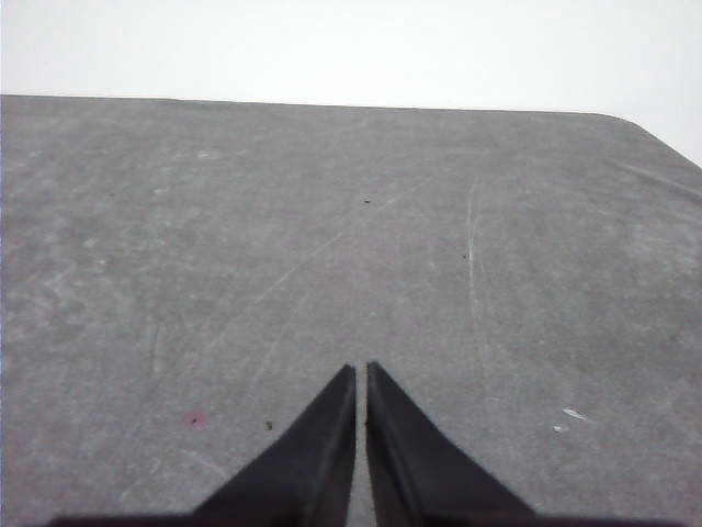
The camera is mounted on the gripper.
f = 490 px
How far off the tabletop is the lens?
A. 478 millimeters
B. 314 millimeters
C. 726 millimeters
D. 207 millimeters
D.
